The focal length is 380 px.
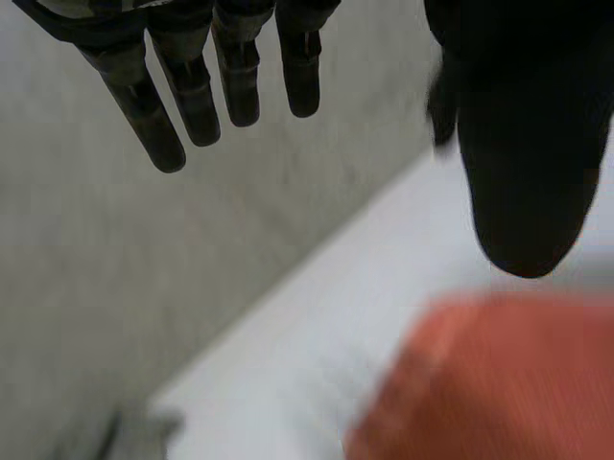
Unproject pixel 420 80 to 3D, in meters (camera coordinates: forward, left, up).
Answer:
(0.799, -0.240, 0.325)

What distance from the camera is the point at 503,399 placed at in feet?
0.779

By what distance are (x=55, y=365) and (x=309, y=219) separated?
47.8 centimetres

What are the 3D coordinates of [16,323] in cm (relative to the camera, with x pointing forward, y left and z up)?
(55.4, 43.2, -13.4)

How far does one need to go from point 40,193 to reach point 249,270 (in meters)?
0.344

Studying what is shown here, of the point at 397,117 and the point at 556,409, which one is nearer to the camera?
the point at 556,409

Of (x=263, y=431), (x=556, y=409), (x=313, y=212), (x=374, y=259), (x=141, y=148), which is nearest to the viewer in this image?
(x=556, y=409)

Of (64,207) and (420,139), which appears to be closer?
(64,207)

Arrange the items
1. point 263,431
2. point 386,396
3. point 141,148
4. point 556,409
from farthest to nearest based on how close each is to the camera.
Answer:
1. point 141,148
2. point 263,431
3. point 386,396
4. point 556,409

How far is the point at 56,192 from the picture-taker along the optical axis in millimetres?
562

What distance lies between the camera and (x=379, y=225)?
0.586 m

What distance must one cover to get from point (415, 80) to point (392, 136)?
5.31 inches

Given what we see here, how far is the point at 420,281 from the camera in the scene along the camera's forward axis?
395 millimetres

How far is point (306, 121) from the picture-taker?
0.706 metres

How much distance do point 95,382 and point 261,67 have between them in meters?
0.599

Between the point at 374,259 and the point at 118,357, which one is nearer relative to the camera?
the point at 374,259

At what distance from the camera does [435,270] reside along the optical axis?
0.395 meters

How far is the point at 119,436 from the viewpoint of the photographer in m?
0.475

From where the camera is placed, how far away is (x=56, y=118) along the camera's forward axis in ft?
1.825

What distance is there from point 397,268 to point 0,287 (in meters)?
0.564

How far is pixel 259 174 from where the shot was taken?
680 millimetres

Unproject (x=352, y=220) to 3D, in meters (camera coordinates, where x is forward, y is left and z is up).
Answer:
(0.689, -0.081, 0.023)

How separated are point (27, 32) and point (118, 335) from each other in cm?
47.2
